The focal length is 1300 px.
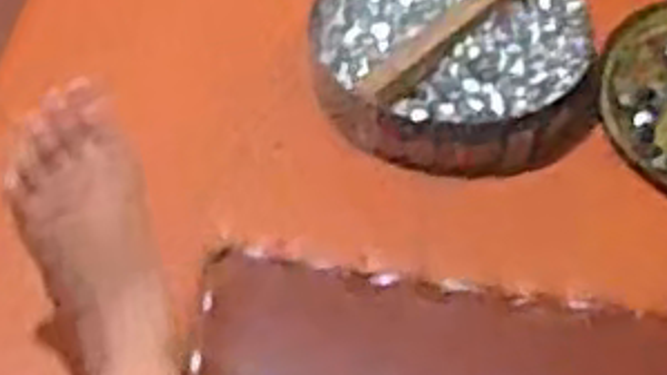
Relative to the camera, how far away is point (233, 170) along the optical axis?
3.674 ft

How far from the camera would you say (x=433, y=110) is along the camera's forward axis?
44.27 inches

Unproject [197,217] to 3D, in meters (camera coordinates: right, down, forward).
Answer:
(-0.112, 0.025, 1.092)

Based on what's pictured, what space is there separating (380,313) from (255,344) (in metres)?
0.11

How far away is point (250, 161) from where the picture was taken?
44.40 inches

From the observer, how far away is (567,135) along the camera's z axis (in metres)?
1.13

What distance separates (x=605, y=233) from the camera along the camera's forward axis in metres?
1.10

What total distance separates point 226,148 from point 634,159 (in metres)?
0.36

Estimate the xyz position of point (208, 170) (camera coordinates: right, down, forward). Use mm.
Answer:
(-105, -14, 1115)

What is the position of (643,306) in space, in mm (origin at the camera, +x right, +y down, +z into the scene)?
(258, 100, 1073)

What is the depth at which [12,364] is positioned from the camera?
3.280ft

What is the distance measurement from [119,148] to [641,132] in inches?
18.65

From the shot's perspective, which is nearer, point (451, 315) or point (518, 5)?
point (451, 315)

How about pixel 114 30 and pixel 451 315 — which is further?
pixel 114 30

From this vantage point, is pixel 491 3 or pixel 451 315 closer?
pixel 451 315

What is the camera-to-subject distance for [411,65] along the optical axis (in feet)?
3.79

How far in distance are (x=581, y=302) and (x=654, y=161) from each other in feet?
0.50

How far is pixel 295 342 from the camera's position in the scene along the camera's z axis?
3.440 feet

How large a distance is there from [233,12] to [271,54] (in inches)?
2.74

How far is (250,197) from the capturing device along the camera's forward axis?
3.641 feet

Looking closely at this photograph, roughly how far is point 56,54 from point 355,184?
0.952ft
